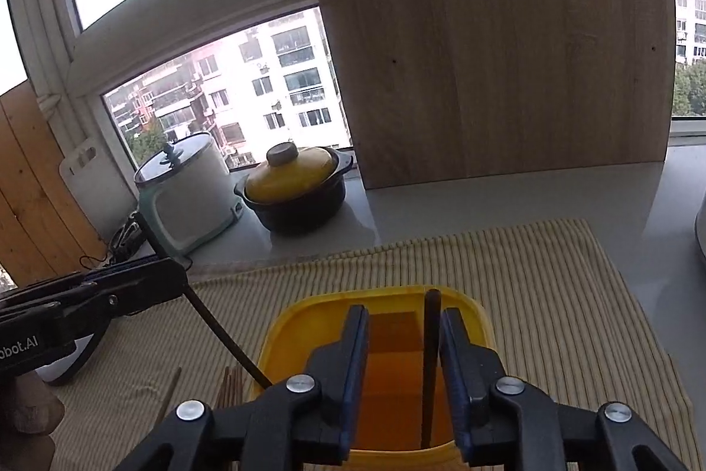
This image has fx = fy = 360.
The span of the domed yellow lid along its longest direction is 14.3 centimetres.
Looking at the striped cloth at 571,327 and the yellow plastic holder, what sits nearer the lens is the yellow plastic holder.
